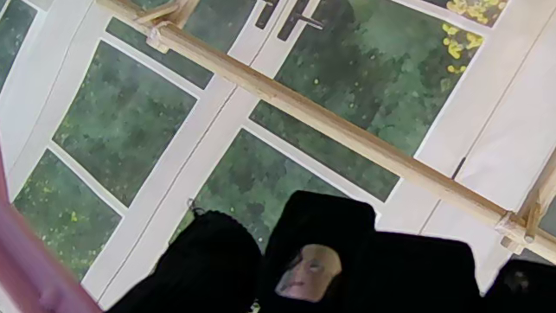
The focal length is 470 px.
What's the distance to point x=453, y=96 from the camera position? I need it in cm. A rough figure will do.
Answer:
48 cm
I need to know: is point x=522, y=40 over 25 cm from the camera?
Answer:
yep
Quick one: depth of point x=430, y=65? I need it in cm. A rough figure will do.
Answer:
50 cm
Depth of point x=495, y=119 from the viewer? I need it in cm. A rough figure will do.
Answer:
46 cm
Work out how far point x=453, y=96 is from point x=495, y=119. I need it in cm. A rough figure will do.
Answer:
5 cm
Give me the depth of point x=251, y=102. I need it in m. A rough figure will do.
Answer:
0.60 m
